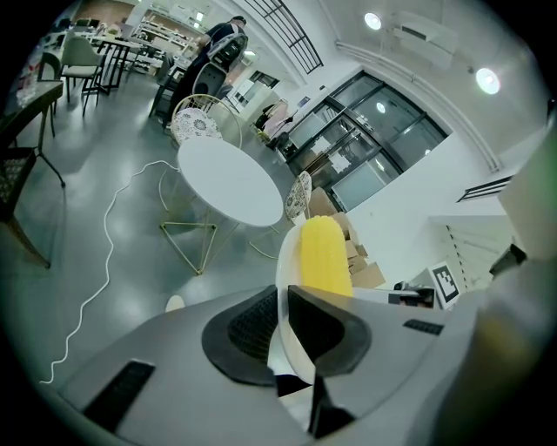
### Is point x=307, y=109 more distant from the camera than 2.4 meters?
Yes.

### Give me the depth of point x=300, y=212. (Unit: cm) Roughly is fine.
97 centimeters.

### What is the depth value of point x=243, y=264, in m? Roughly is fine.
1.05 meters.

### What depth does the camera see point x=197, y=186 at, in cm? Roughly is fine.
32 centimeters.

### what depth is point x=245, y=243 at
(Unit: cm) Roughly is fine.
120 centimeters.

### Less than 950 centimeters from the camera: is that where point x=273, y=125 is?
Yes.

